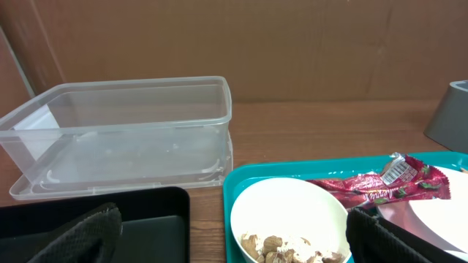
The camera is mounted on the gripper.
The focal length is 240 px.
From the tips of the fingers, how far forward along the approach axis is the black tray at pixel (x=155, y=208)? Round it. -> About 6 inches.
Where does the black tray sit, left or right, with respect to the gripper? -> Left.
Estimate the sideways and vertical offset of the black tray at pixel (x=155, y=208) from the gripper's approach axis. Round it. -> Left by 4 inches / down by 6 inches.
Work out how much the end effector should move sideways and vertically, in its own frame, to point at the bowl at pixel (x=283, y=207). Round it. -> Right by 2 inches / down by 5 inches.
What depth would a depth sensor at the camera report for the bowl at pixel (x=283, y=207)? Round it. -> About 11 inches.
